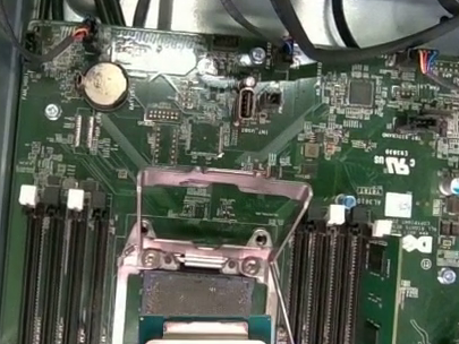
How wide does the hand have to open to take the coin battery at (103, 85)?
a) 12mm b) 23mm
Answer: b
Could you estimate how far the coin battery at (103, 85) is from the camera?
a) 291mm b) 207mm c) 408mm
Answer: b
